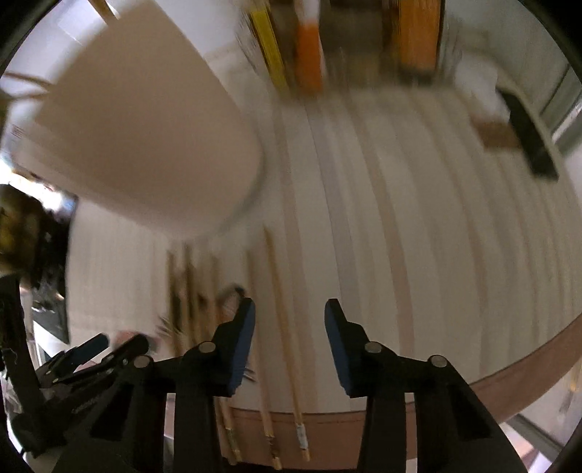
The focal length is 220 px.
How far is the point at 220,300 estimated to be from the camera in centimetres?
20.3

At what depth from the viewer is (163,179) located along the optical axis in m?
0.124

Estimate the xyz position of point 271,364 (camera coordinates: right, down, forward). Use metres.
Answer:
(-0.017, 0.105, 0.183)

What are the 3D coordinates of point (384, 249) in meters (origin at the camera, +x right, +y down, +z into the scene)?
(0.077, 0.002, 0.175)

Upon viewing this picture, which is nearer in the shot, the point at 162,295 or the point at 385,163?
the point at 385,163

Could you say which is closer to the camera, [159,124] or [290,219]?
[159,124]

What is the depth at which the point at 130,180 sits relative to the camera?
10.6cm

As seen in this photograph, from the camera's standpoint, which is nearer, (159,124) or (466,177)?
(159,124)

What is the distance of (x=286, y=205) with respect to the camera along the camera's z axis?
20.1 centimetres

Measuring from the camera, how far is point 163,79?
3.25 inches

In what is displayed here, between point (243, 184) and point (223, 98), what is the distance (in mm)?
79

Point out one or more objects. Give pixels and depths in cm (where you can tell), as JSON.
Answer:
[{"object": "holder", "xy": [145, 127], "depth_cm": 9.0}, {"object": "metal pot", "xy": [11, 218]}]

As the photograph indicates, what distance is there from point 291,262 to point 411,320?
11.4cm

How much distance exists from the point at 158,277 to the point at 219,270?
3.40 inches

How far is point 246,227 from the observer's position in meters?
0.208

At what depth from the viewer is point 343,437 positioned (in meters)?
0.153

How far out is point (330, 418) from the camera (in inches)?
6.32

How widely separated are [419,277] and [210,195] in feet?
0.597
